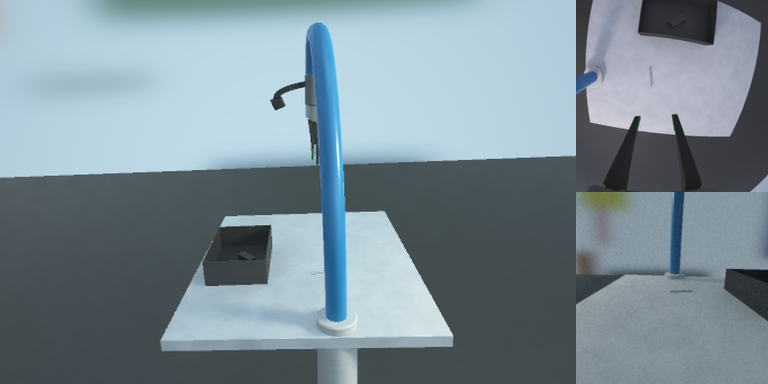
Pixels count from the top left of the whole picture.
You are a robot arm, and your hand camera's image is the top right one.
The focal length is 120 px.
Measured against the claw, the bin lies right.
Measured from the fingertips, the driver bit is 11.8 inches away.
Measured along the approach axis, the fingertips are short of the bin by 12.1 inches.
